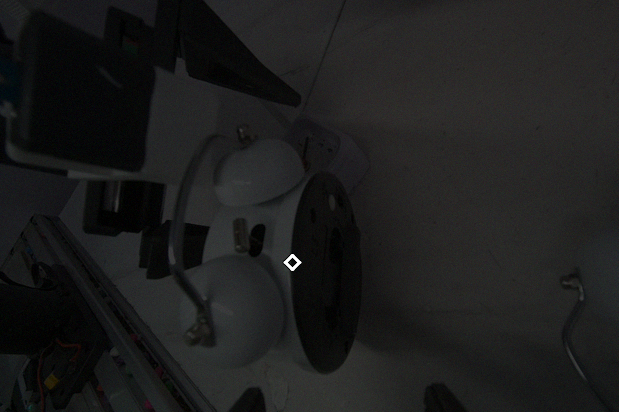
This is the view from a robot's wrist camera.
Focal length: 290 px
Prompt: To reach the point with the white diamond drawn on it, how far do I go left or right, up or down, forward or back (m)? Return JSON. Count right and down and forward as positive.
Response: {"right_m": -0.018, "down_m": -0.036, "forward_m": 0.023}

